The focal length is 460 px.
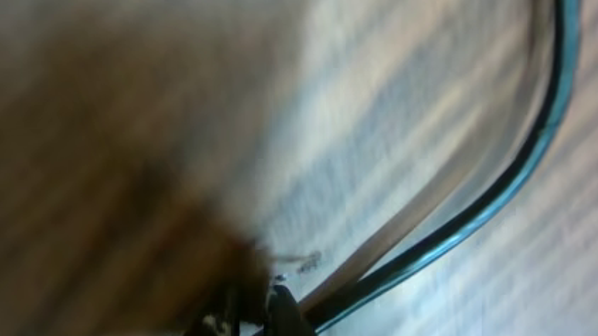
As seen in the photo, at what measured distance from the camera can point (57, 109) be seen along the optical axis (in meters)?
0.077

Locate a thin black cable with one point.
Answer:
(482,216)

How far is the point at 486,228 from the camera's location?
10.8 centimetres

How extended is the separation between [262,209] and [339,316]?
3.1cm

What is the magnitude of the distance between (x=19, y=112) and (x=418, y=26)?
2.97 inches

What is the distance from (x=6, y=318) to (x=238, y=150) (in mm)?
55

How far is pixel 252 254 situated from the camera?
0.094m

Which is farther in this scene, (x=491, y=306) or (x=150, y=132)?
(x=491, y=306)

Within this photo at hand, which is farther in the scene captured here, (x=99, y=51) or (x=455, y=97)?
(x=455, y=97)

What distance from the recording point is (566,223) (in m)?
0.114

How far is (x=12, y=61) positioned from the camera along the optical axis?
0.073 m

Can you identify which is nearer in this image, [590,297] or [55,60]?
[55,60]

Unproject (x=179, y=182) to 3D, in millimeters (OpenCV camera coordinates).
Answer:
(-23, 3, 86)

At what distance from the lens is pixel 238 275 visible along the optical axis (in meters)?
0.095

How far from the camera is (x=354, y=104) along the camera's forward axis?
0.091m

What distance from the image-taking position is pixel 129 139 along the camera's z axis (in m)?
0.081

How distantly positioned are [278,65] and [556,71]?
0.060 metres

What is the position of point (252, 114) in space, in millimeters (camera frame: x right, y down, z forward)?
(-9, -10, 86)
